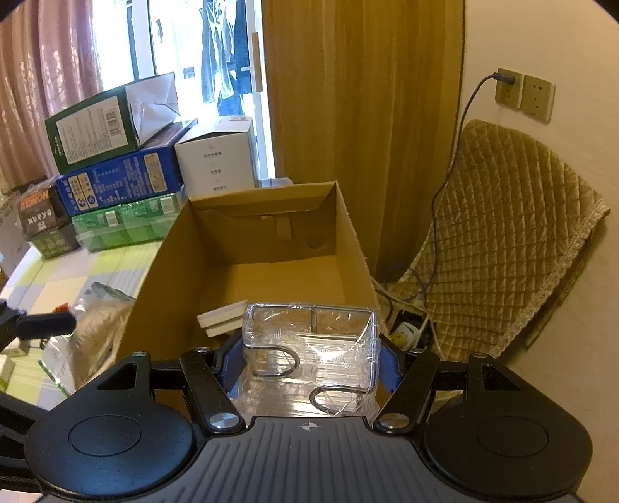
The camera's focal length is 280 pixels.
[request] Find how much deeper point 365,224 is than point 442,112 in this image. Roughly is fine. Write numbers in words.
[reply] twenty-one centimetres
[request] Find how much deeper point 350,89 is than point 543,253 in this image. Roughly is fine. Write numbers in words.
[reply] nineteen centimetres
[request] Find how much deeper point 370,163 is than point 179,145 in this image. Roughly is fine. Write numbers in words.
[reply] twenty-eight centimetres
